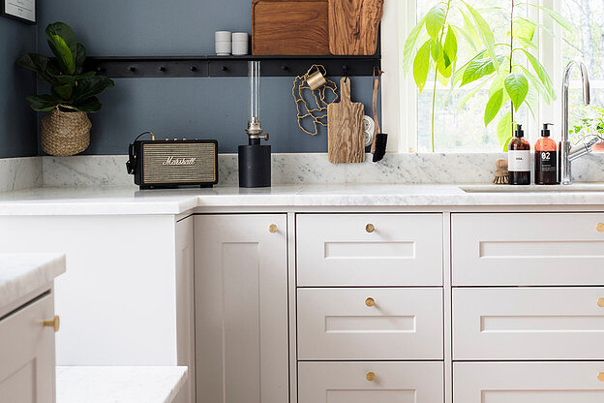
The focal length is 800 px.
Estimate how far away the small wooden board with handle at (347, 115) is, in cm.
274.6
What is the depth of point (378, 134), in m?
2.727
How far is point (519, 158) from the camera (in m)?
2.674
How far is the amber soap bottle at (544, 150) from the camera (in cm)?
265.4
